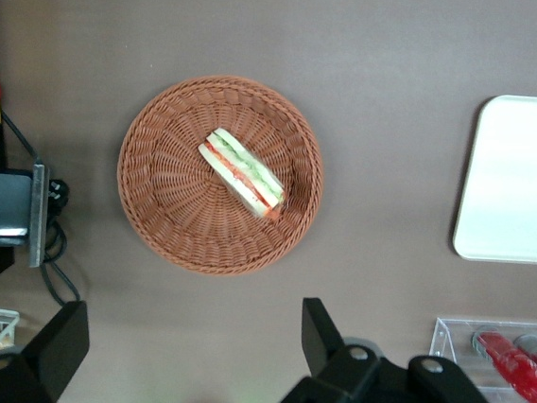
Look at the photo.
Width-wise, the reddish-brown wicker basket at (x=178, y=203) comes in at 289 mm.
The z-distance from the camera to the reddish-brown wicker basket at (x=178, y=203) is 576 mm.
